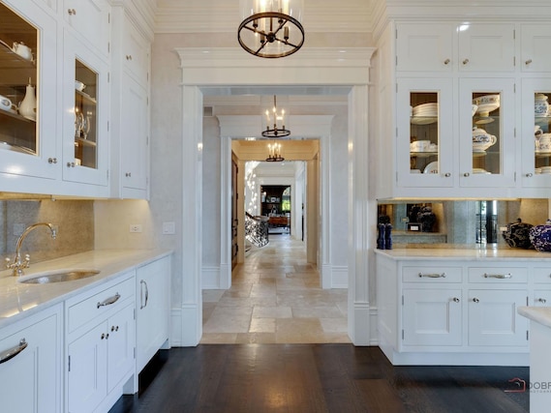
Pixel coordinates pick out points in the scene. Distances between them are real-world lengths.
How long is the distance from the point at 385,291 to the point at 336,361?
2.48ft

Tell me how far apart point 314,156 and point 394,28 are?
437cm

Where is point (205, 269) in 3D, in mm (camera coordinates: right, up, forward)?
(-1169, -1055, 5497)

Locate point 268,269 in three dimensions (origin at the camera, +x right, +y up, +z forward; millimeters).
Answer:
(-150, -1397, 7267)

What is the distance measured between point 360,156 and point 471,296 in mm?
1550

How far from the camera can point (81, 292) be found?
5.45 feet

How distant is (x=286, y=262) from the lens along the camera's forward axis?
820cm

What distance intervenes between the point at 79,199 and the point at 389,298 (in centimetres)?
287

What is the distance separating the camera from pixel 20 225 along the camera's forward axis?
2175 millimetres

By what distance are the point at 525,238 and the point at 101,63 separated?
158 inches

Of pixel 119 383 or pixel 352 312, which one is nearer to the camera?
pixel 119 383

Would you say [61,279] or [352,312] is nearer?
[61,279]

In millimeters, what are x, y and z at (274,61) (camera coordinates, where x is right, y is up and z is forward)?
(-9, 1402, 3158)

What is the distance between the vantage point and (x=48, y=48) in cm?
184

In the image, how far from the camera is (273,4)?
6.54ft

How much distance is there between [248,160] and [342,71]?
15.0 ft

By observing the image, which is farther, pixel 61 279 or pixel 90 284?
pixel 61 279

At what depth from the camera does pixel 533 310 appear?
1.24 m

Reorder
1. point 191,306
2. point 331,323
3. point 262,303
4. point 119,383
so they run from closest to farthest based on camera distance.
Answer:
point 119,383, point 191,306, point 331,323, point 262,303

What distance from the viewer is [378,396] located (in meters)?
2.35

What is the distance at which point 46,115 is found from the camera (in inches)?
71.7

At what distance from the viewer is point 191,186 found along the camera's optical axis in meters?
3.20

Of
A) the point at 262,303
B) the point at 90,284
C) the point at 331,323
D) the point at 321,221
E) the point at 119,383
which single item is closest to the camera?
the point at 90,284
